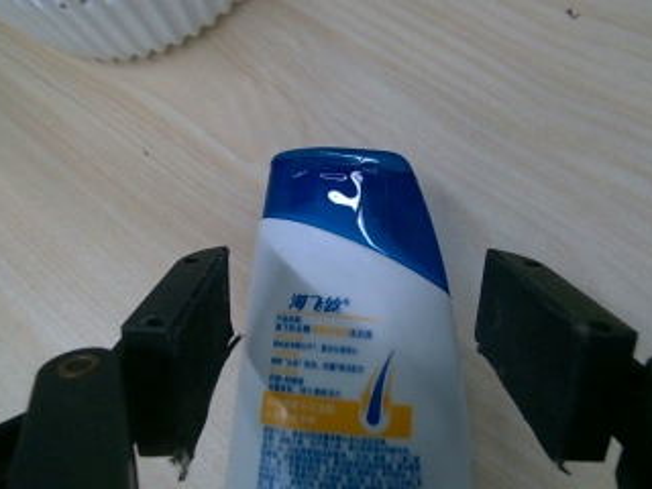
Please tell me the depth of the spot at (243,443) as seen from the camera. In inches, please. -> 4.1
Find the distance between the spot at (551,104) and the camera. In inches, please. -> 6.0
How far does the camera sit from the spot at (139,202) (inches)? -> 6.2
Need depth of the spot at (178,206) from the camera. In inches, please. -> 6.2
